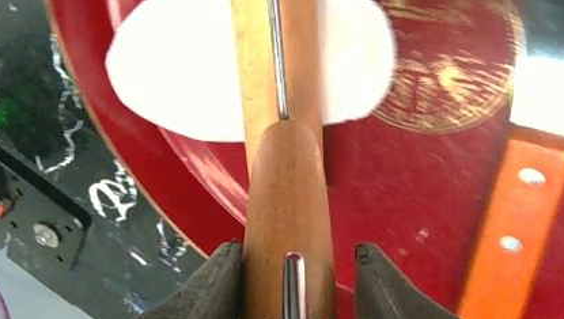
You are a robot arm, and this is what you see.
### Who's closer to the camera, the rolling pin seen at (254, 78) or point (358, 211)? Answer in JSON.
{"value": "rolling pin seen at (254, 78)"}

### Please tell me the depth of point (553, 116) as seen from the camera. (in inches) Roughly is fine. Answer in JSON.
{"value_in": 8}

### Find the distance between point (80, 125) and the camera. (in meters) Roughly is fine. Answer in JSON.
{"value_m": 0.33}

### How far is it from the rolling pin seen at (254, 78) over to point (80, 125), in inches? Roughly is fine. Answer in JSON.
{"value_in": 6}

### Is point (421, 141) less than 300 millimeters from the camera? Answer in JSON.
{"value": true}

